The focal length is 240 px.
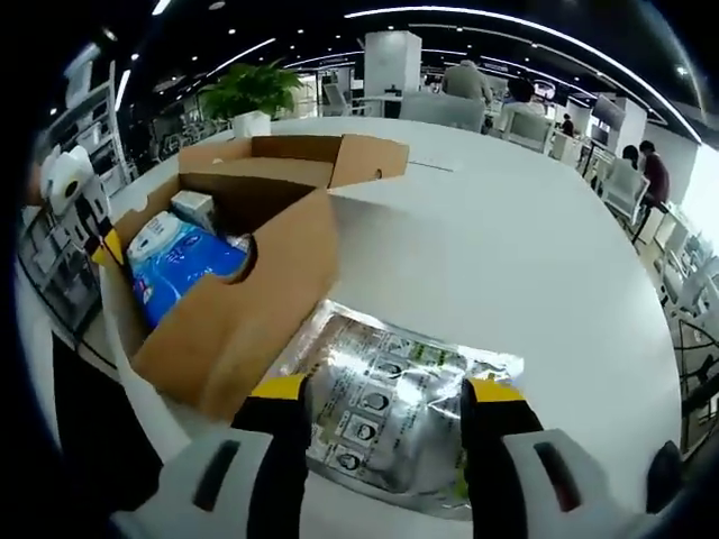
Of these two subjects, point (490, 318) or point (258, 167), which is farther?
point (258, 167)

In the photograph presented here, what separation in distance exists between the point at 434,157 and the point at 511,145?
1.730ft

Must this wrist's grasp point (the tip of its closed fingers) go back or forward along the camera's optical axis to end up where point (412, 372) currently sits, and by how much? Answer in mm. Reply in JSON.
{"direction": "forward", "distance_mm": 23}

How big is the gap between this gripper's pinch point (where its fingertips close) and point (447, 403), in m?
0.045

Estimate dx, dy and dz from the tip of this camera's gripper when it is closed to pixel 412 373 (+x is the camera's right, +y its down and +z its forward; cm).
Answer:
(1.2, 1.2, 2.3)

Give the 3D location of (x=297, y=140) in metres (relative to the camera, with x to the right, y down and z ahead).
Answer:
(-0.125, -0.207, 0.309)

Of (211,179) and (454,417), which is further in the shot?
(211,179)

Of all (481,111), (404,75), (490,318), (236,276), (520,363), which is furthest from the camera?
(404,75)

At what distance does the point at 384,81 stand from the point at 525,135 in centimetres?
396.3

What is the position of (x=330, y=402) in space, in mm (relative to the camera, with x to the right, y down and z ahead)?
(-30, 82, 135)

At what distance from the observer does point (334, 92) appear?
2105 millimetres

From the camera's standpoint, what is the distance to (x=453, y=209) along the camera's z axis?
31.0 cm

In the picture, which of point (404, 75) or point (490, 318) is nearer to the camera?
point (490, 318)

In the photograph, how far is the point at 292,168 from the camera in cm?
22.2

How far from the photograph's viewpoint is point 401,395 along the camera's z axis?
139 millimetres

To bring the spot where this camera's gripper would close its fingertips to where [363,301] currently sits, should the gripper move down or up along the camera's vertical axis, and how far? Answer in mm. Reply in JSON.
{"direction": "up", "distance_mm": 33}

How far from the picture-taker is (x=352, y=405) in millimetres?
134

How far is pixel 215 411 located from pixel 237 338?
53mm

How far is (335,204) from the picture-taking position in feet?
1.029

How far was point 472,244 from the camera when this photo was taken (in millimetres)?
254

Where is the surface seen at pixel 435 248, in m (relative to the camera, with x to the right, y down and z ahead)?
(0.061, -0.028, 0.246)

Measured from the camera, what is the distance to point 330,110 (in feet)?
7.687

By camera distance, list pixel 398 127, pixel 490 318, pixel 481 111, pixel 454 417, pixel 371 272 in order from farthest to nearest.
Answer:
pixel 481 111, pixel 398 127, pixel 371 272, pixel 490 318, pixel 454 417

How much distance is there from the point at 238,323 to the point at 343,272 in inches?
4.79

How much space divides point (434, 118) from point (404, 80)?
430.1cm

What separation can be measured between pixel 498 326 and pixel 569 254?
0.192 m

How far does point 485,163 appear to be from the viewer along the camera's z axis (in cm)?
48.7
